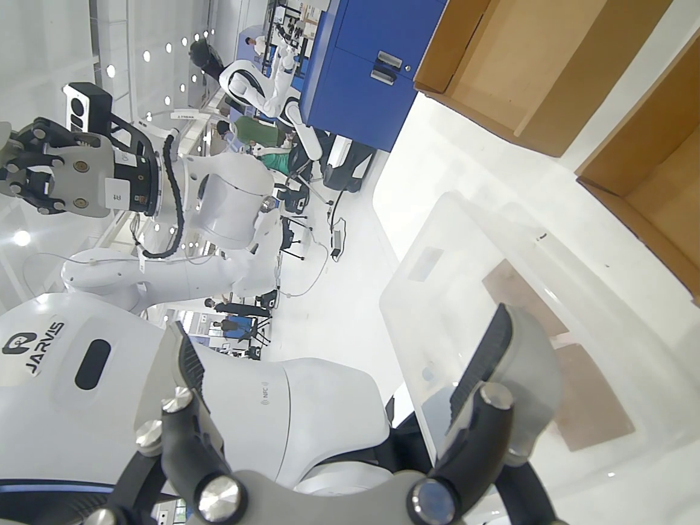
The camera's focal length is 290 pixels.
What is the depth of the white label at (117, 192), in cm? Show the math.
Real size: about 2.8 cm
Edge pixels: (117, 179), (117, 208)
Size in pixels = 208 - 179 = 29 px
Distance = focal length * real size / size in pixels = 290 * 2.8 / 29 = 28.0 cm
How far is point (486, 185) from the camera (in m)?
0.400
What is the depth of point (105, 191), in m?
0.261
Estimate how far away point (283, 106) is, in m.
2.054
